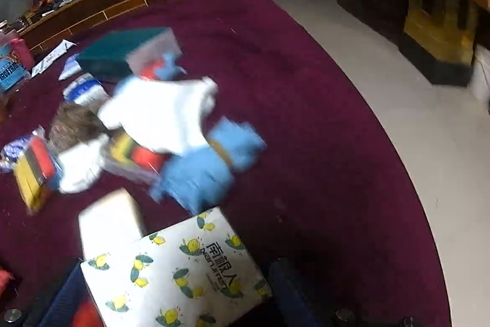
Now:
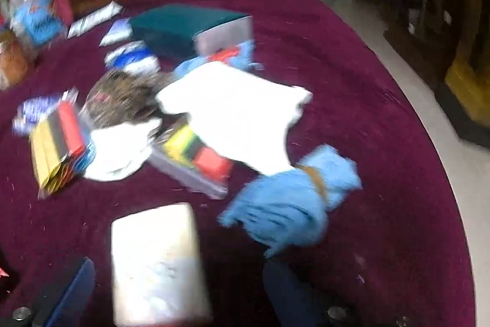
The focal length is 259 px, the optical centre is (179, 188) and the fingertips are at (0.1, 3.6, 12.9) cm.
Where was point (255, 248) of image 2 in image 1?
[184, 212]
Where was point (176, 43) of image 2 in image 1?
[115, 68]
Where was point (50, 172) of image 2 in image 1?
[33, 195]
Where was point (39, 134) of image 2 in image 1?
[21, 168]
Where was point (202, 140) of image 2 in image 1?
[137, 142]
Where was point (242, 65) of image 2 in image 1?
[168, 74]
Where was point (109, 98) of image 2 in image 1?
[65, 127]
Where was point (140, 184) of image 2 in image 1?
[100, 187]
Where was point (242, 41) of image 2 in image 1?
[165, 53]
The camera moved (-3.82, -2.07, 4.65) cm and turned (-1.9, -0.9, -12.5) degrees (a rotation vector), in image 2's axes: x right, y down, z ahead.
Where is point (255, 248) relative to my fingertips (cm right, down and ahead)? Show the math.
Match in image 1: (184, 212)
Lens distortion: small
With the camera's turn undone = (184, 212) rotated by (1.9, 0.9, 12.5) degrees = (184, 204)
Disparity in x = 184 - 255 = -71 px
Pixels from centre = 184 - 179 = 5 px
Depth = (focal length * move right - pixels from centre * move ahead) / disparity = (259 * (-3.82) - 5 * 4.65) / (-71) = (-989.38 - 23.25) / (-71) = -1012.63 / (-71) = 14.3 cm
Right of the camera ~ 4.4 cm
Down from the camera ~ 3.4 cm
Offset = (right, down, depth) - fingertips = (4.4, 3.4, 14.3) - (0.1, 3.6, 12.9) = (4.3, -0.2, 1.4) cm
Would the fingertips close on that exact spot? maybe
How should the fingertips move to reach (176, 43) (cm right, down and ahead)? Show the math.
Match in image 1: (115, 68)
Lens distortion: too large to triangulate
Depth ~ 24.7 cm
Right of the camera ~ -0.3 cm
Down from the camera ~ -15.6 cm
Offset = (right, down, depth) - fingertips = (-0.3, -15.6, 24.7) - (0.1, 3.6, 12.9) = (-0.4, -19.2, 11.8) cm
Would the fingertips close on that exact spot? no
